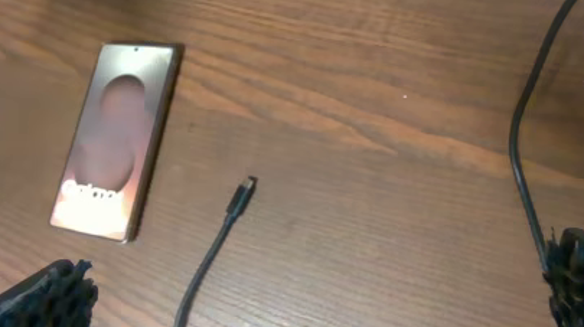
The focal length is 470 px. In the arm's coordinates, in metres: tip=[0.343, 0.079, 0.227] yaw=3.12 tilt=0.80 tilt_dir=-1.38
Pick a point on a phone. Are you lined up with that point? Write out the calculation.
Phone: at (101, 193)
Spot straight below the gripper: (375, 285)
Error right in the picture ≈ -0.212 m
Error up in the picture ≈ 0.065 m
Picture right, in the arm's axes = (cos(yaw), sin(yaw)) = (cos(3.12), sin(3.12)) = (-1.000, 0.022)
Picture up, in the arm's axes = (-sin(yaw), cos(yaw)) = (-0.022, -1.000)
Move = error right × picture right + error up × picture up = -0.212 × (-1.000, 0.022) + 0.065 × (-0.022, -1.000) = (0.211, -0.070) m
Goal = tip + move = (0.343, 0.079) + (0.211, -0.070) = (0.554, 0.009) m
Length of the move = √(0.211² + (-0.070)²) = 0.222 m
Lined up (within 0.02 m)? 0.222 ≥ 0.02, so no
